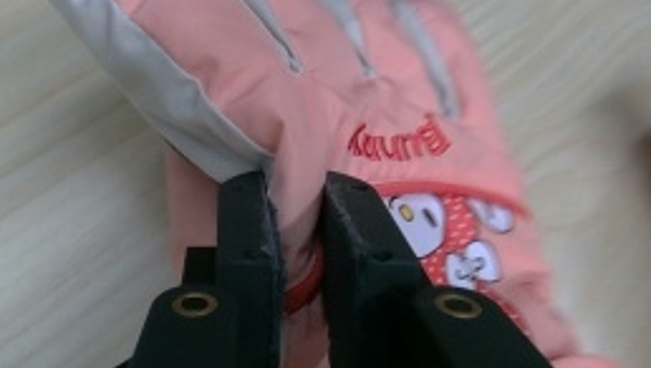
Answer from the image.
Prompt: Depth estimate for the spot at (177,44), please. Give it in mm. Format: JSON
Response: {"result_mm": 102}

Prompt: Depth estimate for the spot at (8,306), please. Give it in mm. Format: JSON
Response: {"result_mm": 131}

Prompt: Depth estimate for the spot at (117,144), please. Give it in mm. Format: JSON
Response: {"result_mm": 153}

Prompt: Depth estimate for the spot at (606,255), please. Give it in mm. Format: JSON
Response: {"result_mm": 174}

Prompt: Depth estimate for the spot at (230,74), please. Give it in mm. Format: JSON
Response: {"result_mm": 104}

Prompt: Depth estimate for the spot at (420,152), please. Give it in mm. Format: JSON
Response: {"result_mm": 142}

